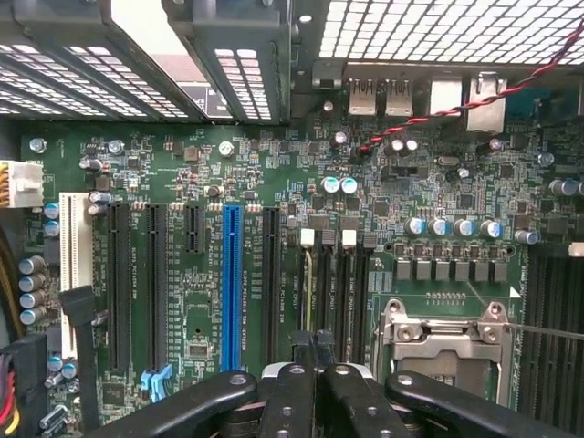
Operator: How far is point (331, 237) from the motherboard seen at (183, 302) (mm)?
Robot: It's about 89 mm.
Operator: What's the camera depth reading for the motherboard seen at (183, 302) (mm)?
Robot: That's 196 mm.
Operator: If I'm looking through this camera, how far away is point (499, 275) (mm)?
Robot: 189 mm, roughly.
